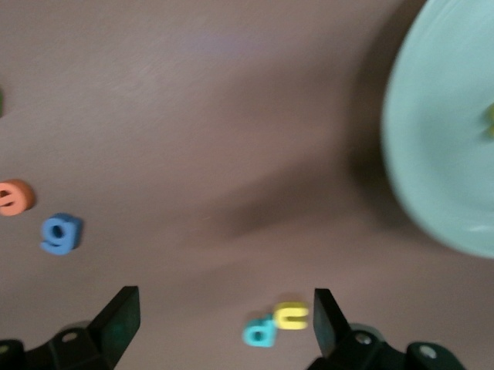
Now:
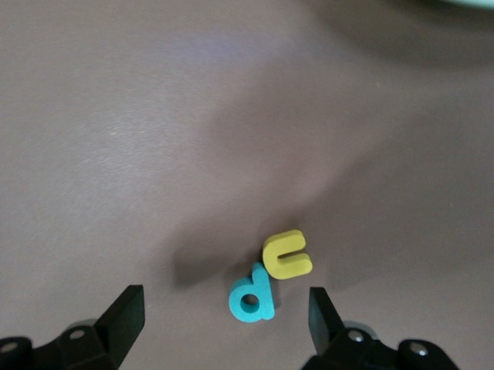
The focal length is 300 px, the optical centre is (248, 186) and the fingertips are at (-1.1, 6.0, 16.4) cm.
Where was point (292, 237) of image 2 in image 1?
[298, 309]
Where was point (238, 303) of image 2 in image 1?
[248, 334]
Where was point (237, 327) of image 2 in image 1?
[244, 347]
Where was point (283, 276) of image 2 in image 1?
[285, 327]
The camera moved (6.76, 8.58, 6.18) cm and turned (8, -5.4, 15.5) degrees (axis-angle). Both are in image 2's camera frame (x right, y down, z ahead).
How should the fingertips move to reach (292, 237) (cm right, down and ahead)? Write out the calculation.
Same point in image 1: (298, 309)
Lens distortion: small
With the camera's turn undone = (298, 309) rotated by (-8, 5.4, -15.5) degrees = (372, 341)
Disparity in y = 341 - 237 = 104 px
Pixels from centre = 341 - 186 = 155 px
Depth = (focal length * move down - pixels from centre * move ahead) / disparity = (300 * 8.58 - 155 * 6.18) / 104 = (2574 - 957.9) / 104 = 1616.1 / 104 = 15.5 cm
Right of the camera = (x - centre x) * depth / focal length = (292 - 248) * 15.5 / 300 = 2.3 cm
Down from the camera = (y - centre y) * depth / focal length = (237 - 186) * 15.5 / 300 = 2.6 cm
Offset = (right, down, depth) - fingertips = (2.3, 2.6, 15.5) - (-1.1, 6.0, 16.4) = (3.4, -3.4, -0.9) cm
Would closing now pinch that exact spot? no
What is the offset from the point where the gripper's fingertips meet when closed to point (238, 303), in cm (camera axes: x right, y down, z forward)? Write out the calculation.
Same point in image 1: (248, 334)
Lens distortion: small
With the camera's turn undone = (248, 334) rotated by (-8, 5.4, -15.5) degrees = (327, 382)
Disparity in x = 327 - 238 = 89 px
Pixels from centre = 327 - 248 = 79 px
Depth = (focal length * move right - pixels from centre * move ahead) / disparity = (300 * 6.76 - 79 * 6.18) / 89 = (2028 - 488.22) / 89 = 1539.78 / 89 = 17.3 cm
Right of the camera = (x - centre x) * depth / focal length = (238 - 248) * 17.3 / 300 = -0.6 cm
Down from the camera = (y - centre y) * depth / focal length = (303 - 186) * 17.3 / 300 = 6.7 cm
Offset = (right, down, depth) - fingertips = (-0.6, 6.7, 17.3) - (-1.1, 6.0, 16.4) = (0.5, 0.7, 0.9) cm
Would closing now pinch that exact spot? maybe
